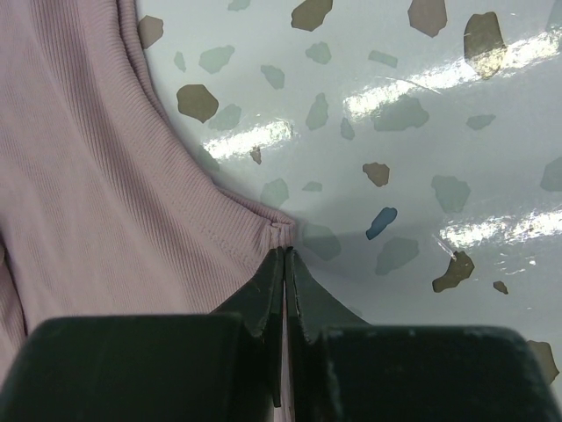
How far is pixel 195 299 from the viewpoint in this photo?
17.7 centimetres

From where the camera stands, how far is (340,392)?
0.030 metres

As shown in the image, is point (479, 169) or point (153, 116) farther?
point (153, 116)

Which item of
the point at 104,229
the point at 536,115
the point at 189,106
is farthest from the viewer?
the point at 104,229

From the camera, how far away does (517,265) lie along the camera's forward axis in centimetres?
12.6

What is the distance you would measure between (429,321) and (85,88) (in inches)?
7.43

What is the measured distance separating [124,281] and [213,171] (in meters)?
0.086

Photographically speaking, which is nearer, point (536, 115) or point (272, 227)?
point (536, 115)

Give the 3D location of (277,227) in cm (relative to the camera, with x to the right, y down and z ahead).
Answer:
(-0.4, 0.5, 15.1)

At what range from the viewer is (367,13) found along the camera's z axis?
0.122m

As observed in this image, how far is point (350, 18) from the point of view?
0.408 feet

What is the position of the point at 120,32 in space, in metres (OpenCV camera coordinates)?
(-0.076, -0.083, 0.155)

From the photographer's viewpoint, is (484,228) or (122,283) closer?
(484,228)

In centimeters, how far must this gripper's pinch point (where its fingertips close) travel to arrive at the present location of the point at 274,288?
5.2

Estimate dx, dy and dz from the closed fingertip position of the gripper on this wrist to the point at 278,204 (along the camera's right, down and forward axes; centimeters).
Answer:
(-0.3, -2.3, 0.2)

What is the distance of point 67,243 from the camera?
0.198 m

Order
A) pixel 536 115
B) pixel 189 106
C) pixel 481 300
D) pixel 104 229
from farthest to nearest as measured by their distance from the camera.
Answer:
1. pixel 104 229
2. pixel 189 106
3. pixel 481 300
4. pixel 536 115

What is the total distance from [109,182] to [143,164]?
0.069ft

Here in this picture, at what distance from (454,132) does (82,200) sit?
182 millimetres

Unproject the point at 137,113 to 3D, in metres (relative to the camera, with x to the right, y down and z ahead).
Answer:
(-0.070, -0.048, 0.160)

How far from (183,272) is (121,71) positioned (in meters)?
0.099

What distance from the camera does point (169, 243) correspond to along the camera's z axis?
0.565 feet

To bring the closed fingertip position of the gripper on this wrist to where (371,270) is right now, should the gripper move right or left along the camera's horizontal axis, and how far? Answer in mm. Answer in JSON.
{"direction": "right", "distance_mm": 36}

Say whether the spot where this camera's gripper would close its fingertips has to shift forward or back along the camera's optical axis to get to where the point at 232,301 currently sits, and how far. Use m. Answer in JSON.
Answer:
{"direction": "back", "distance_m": 0.062}

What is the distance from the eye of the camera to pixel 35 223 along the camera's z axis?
0.666 feet

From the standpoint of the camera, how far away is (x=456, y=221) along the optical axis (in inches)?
5.10

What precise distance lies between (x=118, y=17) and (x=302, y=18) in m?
0.086
